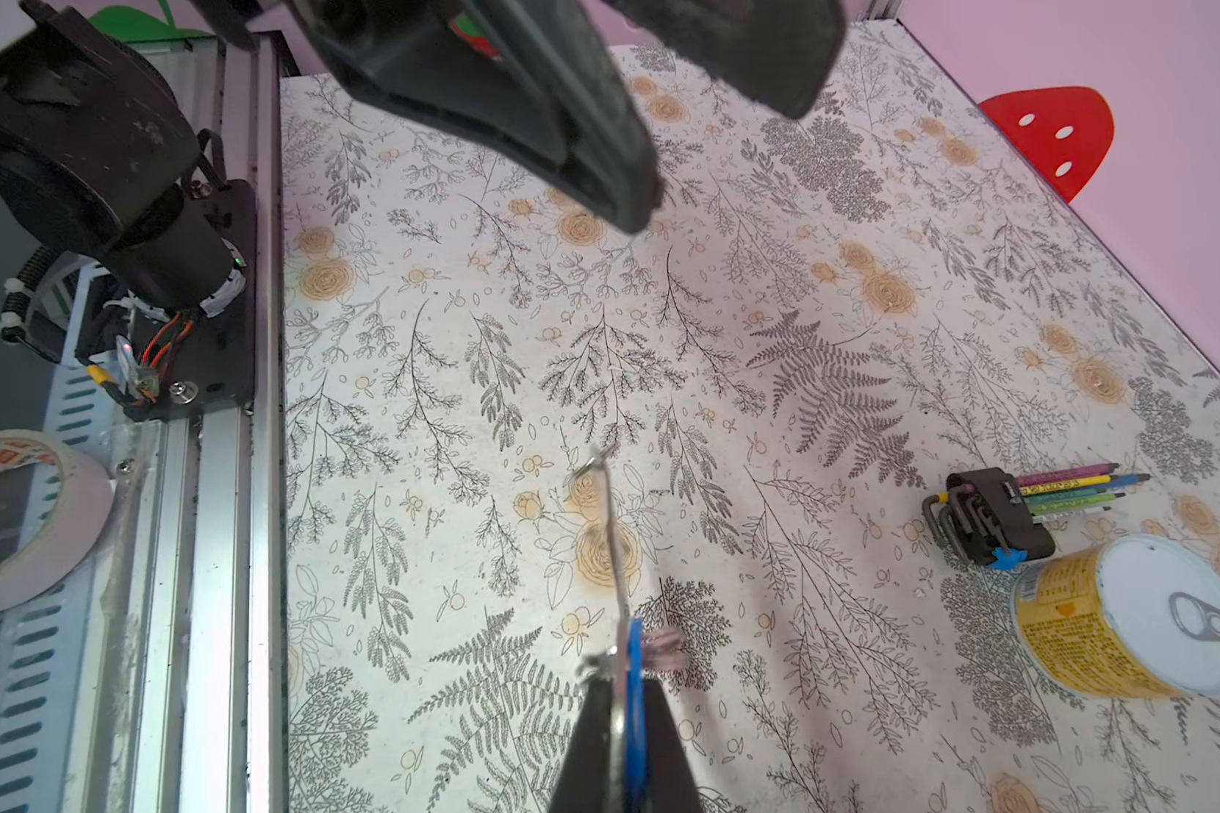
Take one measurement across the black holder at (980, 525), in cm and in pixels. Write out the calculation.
Physical size ≈ 5.7 cm
Edges: (947, 548), (1024, 499)
Apparent size = √((1024 − 947)² + (548 − 499)²) = 91 px
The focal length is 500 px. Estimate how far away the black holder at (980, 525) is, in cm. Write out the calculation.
Depth = focal length × physical size / apparent size = 500 × 5.7 / 91 = 31.3 cm
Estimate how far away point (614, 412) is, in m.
0.35
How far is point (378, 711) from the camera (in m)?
0.26
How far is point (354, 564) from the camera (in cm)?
29.0
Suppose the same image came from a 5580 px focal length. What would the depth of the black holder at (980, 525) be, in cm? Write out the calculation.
Depth = focal length × physical size / apparent size = 5580 × 5.7 / 91 = 349.5 cm
